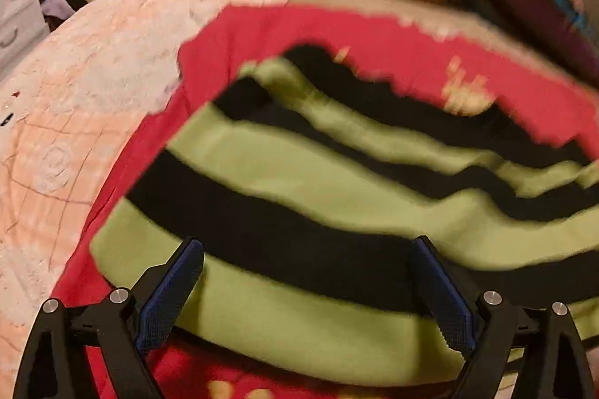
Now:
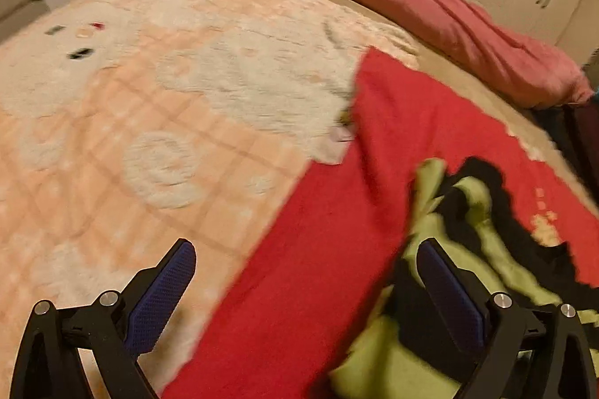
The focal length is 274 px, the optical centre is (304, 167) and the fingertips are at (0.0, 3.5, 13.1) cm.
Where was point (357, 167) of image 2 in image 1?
[181, 104]
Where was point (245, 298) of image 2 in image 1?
[86, 230]
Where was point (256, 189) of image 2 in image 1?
[106, 153]
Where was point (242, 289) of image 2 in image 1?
[87, 225]
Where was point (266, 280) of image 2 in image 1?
[100, 213]
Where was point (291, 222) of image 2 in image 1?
[122, 166]
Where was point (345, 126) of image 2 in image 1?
[180, 78]
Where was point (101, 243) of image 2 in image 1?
[23, 231]
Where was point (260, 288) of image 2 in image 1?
[95, 220]
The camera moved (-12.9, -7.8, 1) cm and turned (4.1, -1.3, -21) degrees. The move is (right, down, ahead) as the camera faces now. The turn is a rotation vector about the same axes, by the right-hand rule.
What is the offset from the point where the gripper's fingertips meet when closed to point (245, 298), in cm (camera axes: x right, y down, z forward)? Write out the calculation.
In image 1: (86, 230)
Lens distortion: too large to triangulate
Depth ≈ 14.2 cm
Right of the camera ≈ -3.4 cm
Down from the camera ≈ 7.5 cm
Offset = (right, down, depth) - fingertips = (-3.4, 7.5, 14.2) - (0.0, 3.5, 13.1) = (-3.4, 4.0, 1.1) cm
Between the fingers? no
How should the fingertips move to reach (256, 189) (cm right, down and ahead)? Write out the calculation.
In image 1: (106, 153)
Lens distortion: too large to triangulate
Depth ≈ 20.2 cm
Right of the camera = (x - centre x) × depth / focal length = (256 - 304) × 20.2 / 274 = -3.5 cm
Down from the camera = (y - centre y) × depth / focal length = (189 - 167) × 20.2 / 274 = 1.6 cm
Offset = (right, down, depth) - fingertips = (-3.5, 1.6, 20.2) - (0.0, 3.5, 13.1) = (-3.5, -1.9, 7.1) cm
Between the fingers? no
